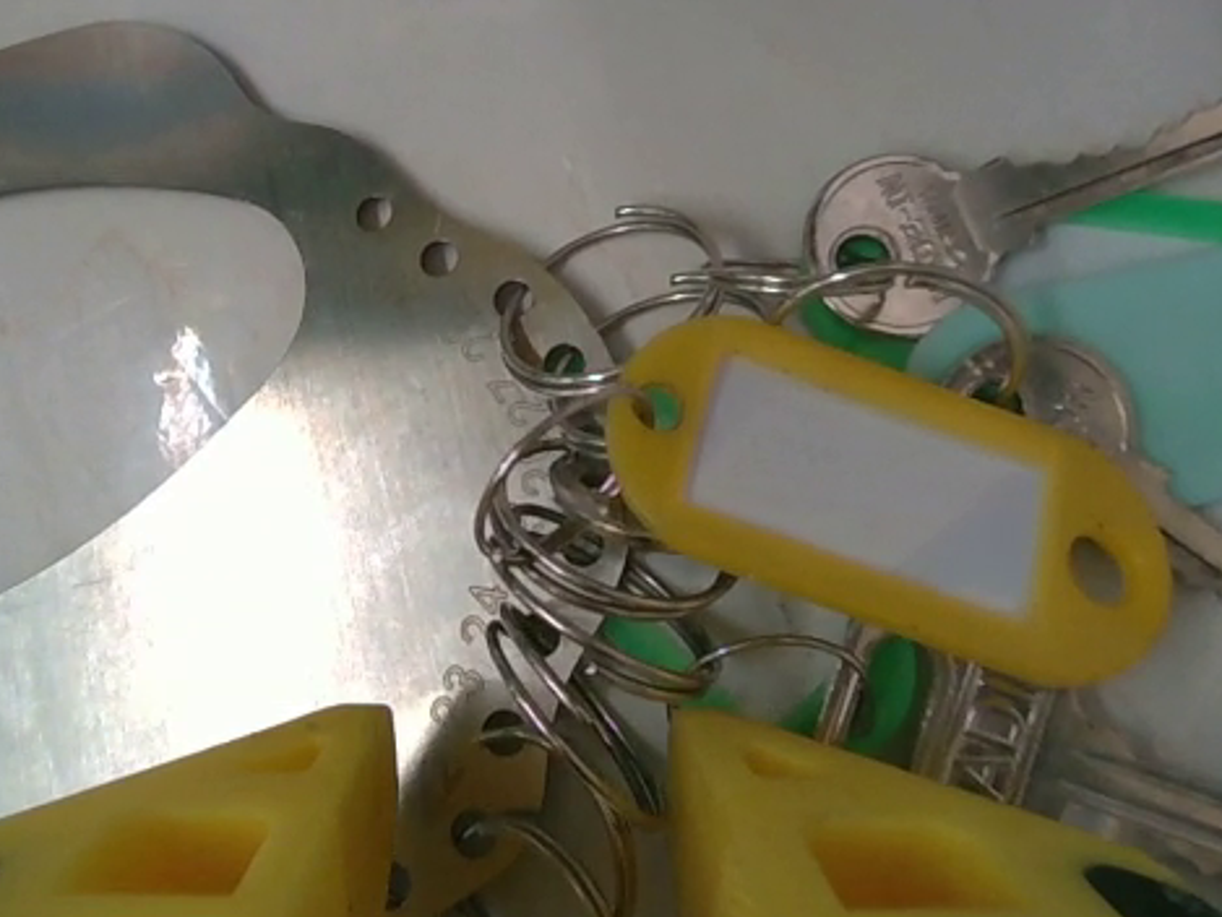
The breadth of the yellow tag is about 2.0 centimeters.
The object referred to as the yellow tag is roughly 4.8 centimeters long.
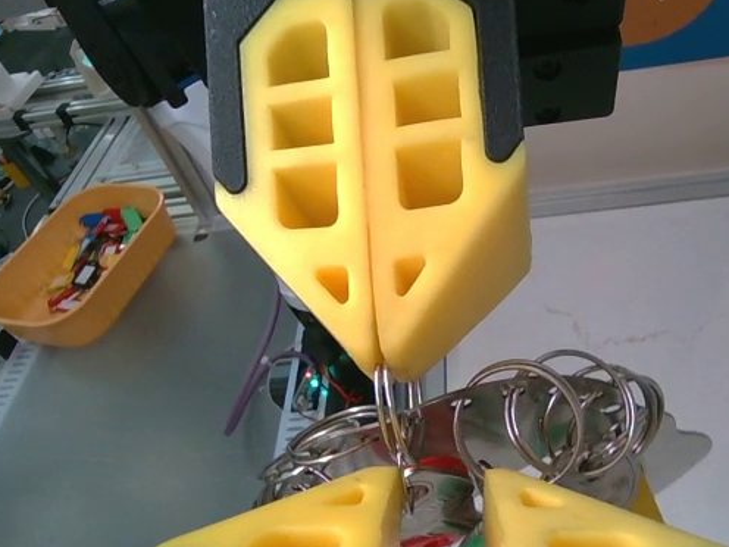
The breadth of the orange bin is about 24.9 centimeters.
